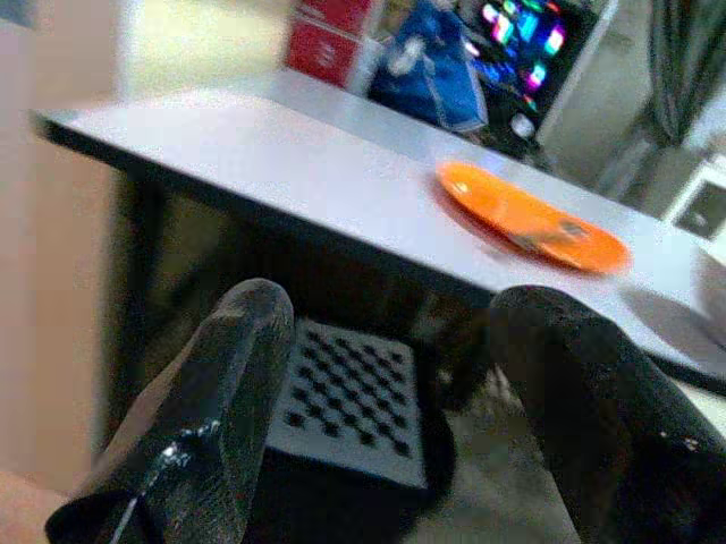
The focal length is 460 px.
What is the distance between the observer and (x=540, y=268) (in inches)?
16.11

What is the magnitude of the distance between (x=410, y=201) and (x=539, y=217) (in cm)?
19.3

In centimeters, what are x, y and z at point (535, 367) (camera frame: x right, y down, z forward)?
(3.2, 1.9, 8.3)

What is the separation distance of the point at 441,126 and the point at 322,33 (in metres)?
0.332

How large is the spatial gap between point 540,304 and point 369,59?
0.983m

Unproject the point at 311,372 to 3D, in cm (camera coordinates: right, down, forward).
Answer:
(-9.6, 20.7, 88.6)

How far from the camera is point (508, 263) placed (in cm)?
39.1

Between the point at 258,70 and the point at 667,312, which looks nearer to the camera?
the point at 667,312

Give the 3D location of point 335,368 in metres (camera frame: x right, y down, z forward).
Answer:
(-0.051, 0.207, 0.916)

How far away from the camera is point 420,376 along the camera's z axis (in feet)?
3.239

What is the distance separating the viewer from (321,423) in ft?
2.600

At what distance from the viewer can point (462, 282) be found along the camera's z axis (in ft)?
1.081

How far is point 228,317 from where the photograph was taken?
76 mm

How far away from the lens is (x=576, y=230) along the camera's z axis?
54.0cm

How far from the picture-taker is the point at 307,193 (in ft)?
1.241

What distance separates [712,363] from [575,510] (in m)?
0.387

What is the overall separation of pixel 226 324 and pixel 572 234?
526mm

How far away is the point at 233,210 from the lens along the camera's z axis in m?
0.330

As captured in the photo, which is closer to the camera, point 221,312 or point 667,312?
point 221,312

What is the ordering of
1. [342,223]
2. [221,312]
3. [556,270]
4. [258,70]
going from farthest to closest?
[258,70]
[556,270]
[342,223]
[221,312]

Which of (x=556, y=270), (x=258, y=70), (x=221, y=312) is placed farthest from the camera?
(x=258, y=70)

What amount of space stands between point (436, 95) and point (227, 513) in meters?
1.072
